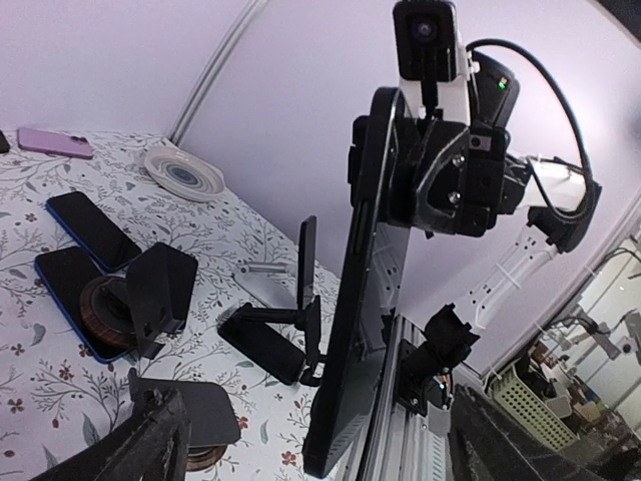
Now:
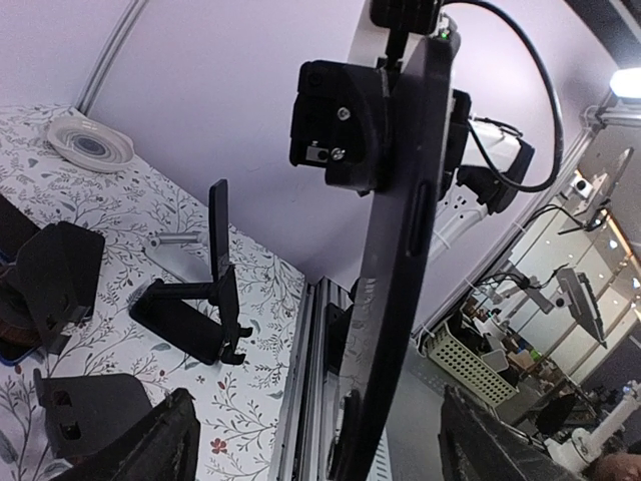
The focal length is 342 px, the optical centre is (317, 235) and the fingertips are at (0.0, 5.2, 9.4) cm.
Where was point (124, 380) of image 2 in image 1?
[210, 388]
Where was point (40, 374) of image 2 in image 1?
[136, 372]
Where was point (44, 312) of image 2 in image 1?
[143, 320]
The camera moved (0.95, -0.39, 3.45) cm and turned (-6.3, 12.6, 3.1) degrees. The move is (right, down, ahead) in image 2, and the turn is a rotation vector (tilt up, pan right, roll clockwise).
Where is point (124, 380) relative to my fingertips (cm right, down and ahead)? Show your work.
Match in image 1: (210, 388)
Lens distortion: too large to triangulate
Depth by eye ≈ 24.3 cm
Right of the camera ≈ -16.5 cm
Down from the camera ≈ 12.4 cm
From the fingertips = (right, down, depth) - fingertips = (-16.5, 12.4, 24.3) - (0.0, 5.2, 9.4) = (-16.5, 7.2, 14.9) cm
Between the fingers? no
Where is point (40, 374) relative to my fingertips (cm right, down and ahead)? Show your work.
Match in image 1: (136, 372)
Lens distortion: too large to triangulate
Depth by eye ≈ 17.9 cm
Right of the camera ≈ -20.3 cm
Down from the camera ≈ 10.2 cm
From the fingertips = (right, down, depth) - fingertips = (-20.3, 10.2, 17.9) - (0.0, 5.2, 9.4) = (-20.3, 5.0, 8.5) cm
Between the fingers? no
